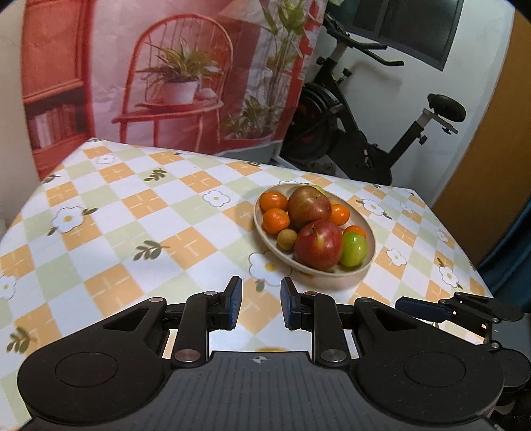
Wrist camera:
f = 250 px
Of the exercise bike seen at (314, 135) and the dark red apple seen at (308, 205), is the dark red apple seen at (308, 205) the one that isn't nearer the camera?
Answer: no
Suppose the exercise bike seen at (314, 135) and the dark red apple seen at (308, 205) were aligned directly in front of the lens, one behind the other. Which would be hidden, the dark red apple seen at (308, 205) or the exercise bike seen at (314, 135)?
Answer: the exercise bike
